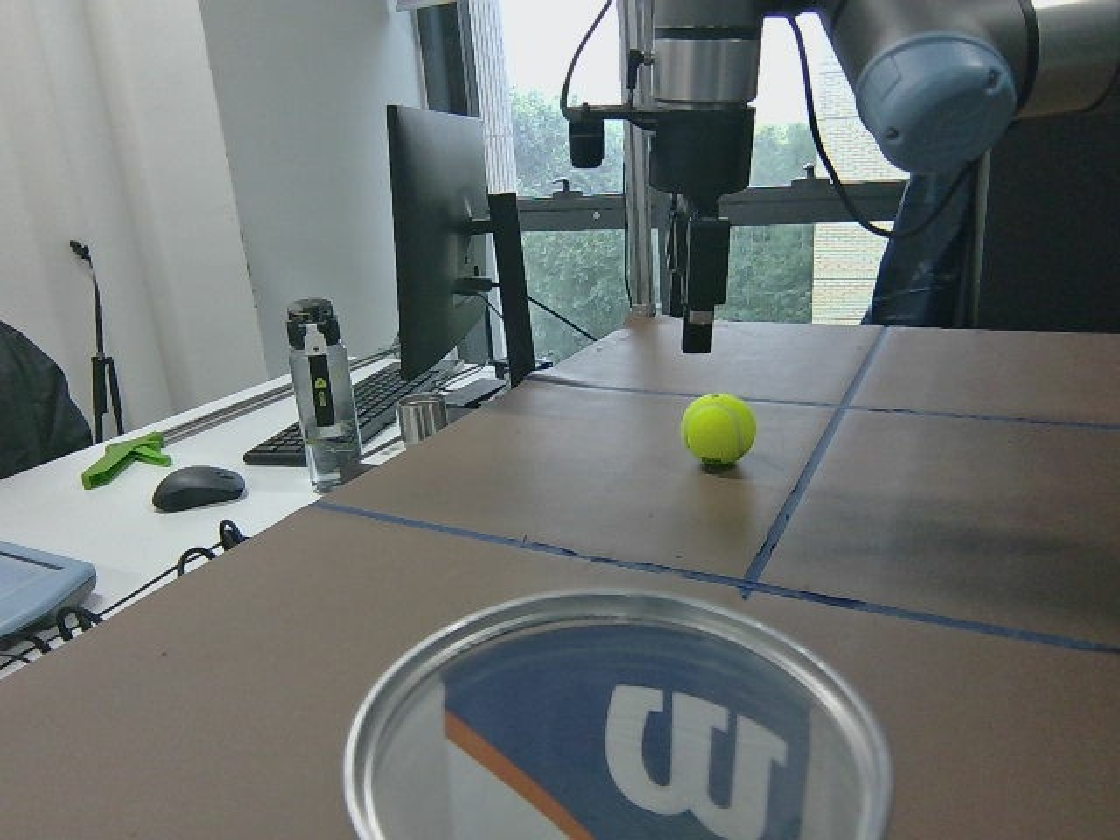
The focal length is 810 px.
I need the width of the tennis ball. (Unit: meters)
0.066 m.
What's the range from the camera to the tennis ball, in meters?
0.730 m.
